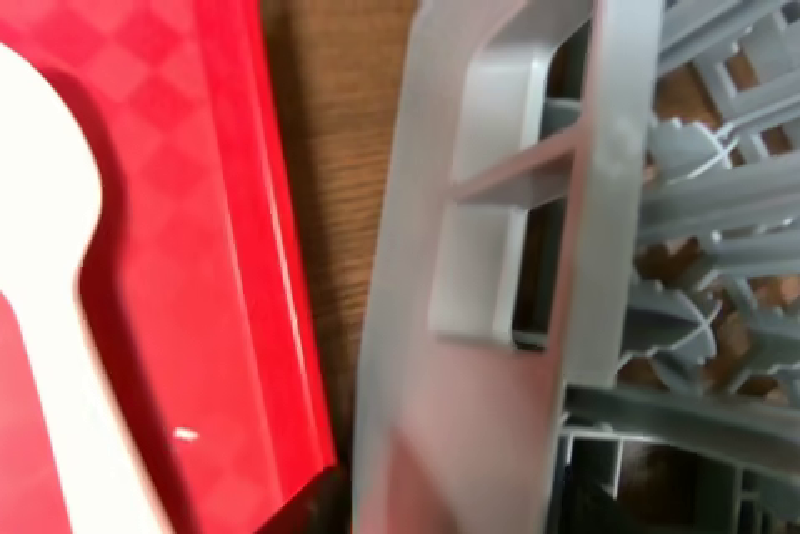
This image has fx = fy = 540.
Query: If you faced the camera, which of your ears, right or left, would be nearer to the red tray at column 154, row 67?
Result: right
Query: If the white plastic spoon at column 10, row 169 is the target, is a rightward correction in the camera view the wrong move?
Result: yes
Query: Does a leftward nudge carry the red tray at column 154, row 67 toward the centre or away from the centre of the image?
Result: away from the centre
